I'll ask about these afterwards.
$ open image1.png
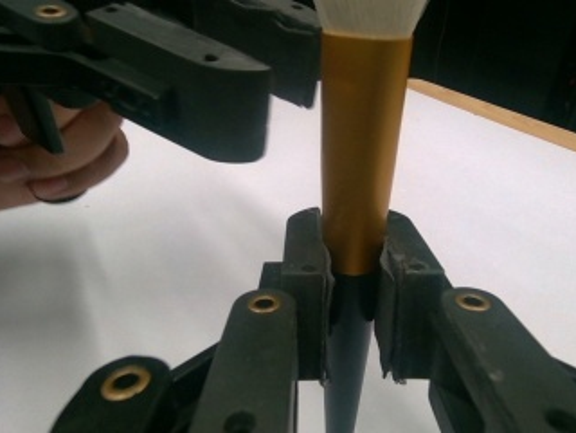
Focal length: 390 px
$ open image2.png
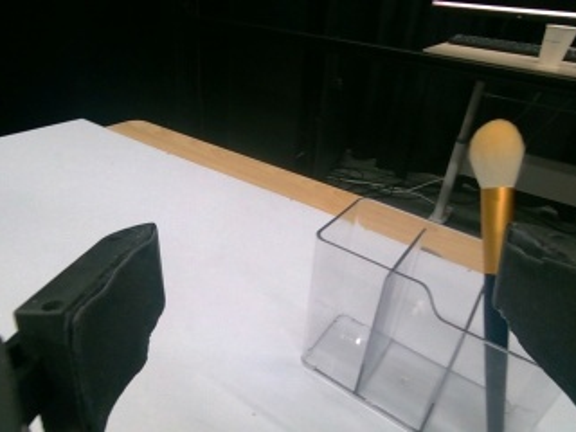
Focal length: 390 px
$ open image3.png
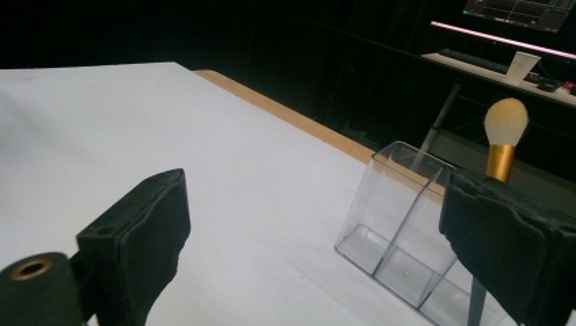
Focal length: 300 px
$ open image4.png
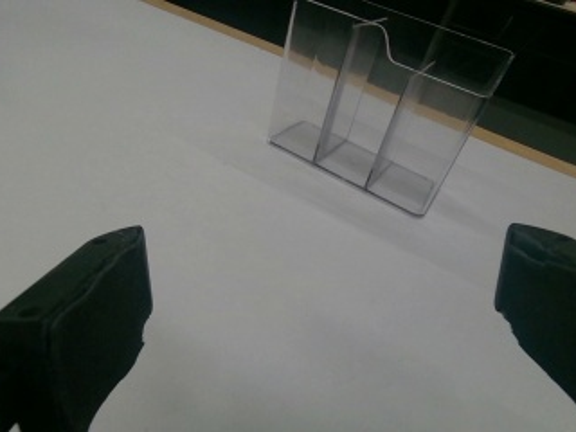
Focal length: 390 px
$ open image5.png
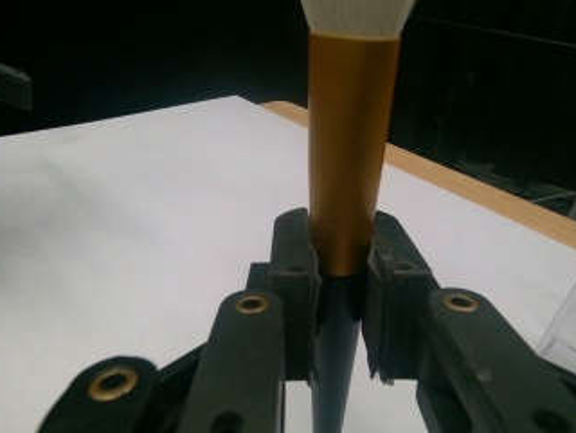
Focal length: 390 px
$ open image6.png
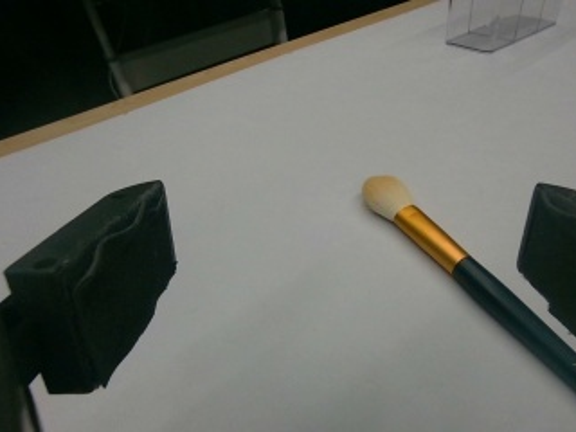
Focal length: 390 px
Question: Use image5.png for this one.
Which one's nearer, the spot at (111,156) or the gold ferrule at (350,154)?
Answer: Pretty sure it's the gold ferrule at (350,154).

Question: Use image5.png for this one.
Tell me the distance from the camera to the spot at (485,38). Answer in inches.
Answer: 39.2 inches.

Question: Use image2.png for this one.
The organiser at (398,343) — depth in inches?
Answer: About 7.9 inches from the camera.

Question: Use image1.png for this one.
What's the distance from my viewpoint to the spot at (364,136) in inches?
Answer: 2.7 inches from the camera.

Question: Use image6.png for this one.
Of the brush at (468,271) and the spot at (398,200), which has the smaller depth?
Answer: Pretty sure it's the brush at (468,271).

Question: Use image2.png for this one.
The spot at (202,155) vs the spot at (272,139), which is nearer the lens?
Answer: That would be the spot at (202,155).

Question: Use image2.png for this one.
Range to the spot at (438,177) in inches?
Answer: I'd estimate 78.8 inches.

